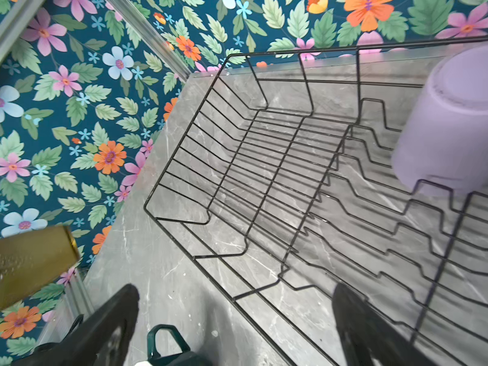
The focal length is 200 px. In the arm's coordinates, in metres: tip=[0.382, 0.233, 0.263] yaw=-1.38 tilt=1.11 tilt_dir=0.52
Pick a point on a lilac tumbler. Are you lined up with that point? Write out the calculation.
Lilac tumbler: at (453, 145)
Spot straight below the gripper: (332, 302)
Error right in the picture: about 0.141 m
Error up in the picture: about 0.101 m
Picture right, in the arm's axes = (cos(yaw), sin(yaw)) = (cos(-1.38), sin(-1.38)) = (0.190, -0.982)
Picture up, in the arm's axes = (-sin(yaw), cos(yaw)) = (0.982, 0.190)
Move = error right * picture right + error up * picture up = 0.141 * (0.190, -0.982) + 0.101 * (0.982, 0.190) = (0.126, -0.119) m
Target = tip + move = (0.382, 0.233) + (0.126, -0.119) = (0.508, 0.114) m
Length of the move = sqrt(0.126^2 + (-0.119)^2) = 0.173 m
Lined up (within 0.02 m)? 0.173 >= 0.02, so no
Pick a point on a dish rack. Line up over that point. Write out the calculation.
Dish rack: at (305, 217)
Spot straight below the gripper: (332, 302)
Error right in the picture: about -0.011 m
Error up in the picture: about 0.108 m
Picture right, in the arm's axes = (cos(yaw), sin(yaw)) = (cos(-1.38), sin(-1.38)) = (0.190, -0.982)
Picture up, in the arm's axes = (-sin(yaw), cos(yaw)) = (0.982, 0.190)
Move = error right * picture right + error up * picture up = -0.011 * (0.190, -0.982) + 0.108 * (0.982, 0.190) = (0.104, 0.031) m
Target = tip + move = (0.382, 0.233) + (0.104, 0.031) = (0.486, 0.264) m
Length of the move = sqrt(0.104^2 + 0.031^2) = 0.109 m
Lined up already (within 0.02 m)? 0.109 >= 0.02, so no
